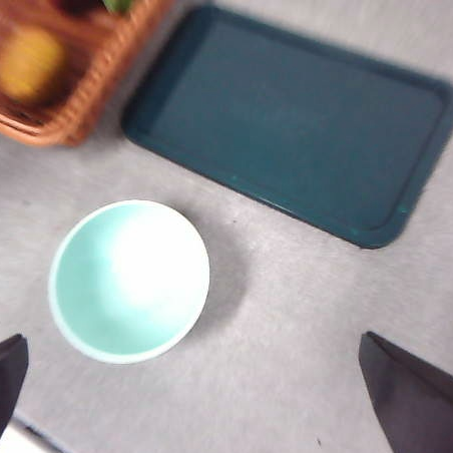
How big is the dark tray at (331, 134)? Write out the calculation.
Real span ≈ 26.5 cm
Edge pixels: (160, 55), (428, 175)
Apparent span = sqrt((428 - 160)^2 + (175 - 55)^2) = 294 px
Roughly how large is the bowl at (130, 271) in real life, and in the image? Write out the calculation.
Real span ≈ 12.0 cm
Edge pixels: (128, 200), (128, 362)
Apparent span = 362 - 200 = 162 px
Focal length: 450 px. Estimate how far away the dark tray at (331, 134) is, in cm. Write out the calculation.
Depth = focal length * real span / apparent span = 450 * 26.5 / 294 = 40.6 cm
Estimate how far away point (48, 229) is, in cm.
41.1
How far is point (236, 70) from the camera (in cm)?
42.2
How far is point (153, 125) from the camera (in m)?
0.42
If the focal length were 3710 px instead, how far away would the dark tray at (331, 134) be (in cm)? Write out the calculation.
Depth = focal length * real span / apparent span = 3710 * 26.5 / 294 = 334.4 cm
